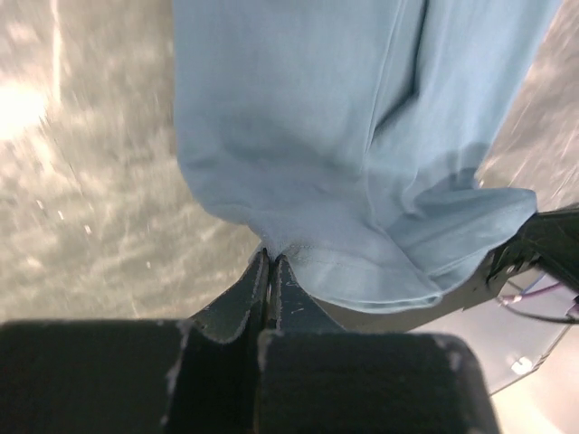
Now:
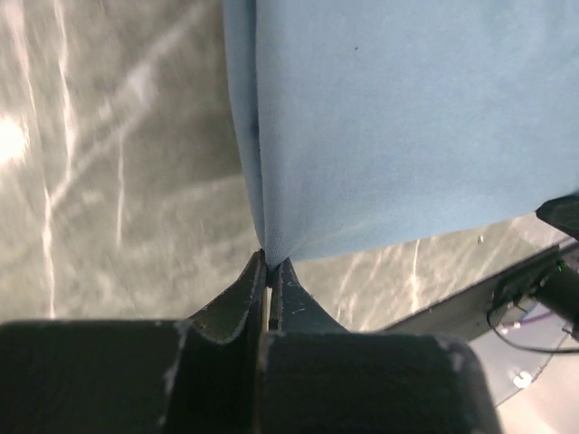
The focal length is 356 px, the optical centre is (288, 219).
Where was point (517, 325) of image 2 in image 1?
[518, 298]
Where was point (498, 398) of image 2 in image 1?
[496, 385]
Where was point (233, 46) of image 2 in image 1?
out of view
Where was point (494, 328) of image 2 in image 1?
[494, 297]
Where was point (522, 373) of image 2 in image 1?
[522, 359]
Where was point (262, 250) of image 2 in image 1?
on the gripper
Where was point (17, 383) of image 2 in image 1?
on the gripper
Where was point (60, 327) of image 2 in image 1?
on the gripper
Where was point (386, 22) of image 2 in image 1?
out of view
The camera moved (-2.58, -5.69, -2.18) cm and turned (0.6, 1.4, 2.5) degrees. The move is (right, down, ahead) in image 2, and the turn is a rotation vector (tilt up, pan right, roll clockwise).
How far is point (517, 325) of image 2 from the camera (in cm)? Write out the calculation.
Same point in image 1: (518, 298)
Lens distortion: small
Corrected for the turn = (518, 298) rotated by (-0.6, -1.4, -2.5) degrees = (510, 291)
Shift in y = 291 − 325 = -34 px
Pixels from centre = 291 − 219 = 72 px
Depth = (focal length × move down − pixels from centre × move ahead) / shift = (356 × (-5.69) − 72 × (-2.18)) / (-34) = (-2025.64 − (-156.96)) / (-34) = -1868.68 / (-34) = 55.0 cm
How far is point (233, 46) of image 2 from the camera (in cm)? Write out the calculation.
Same point in image 1: out of view, so can't triangulate
Depth ≈ 15.1 cm
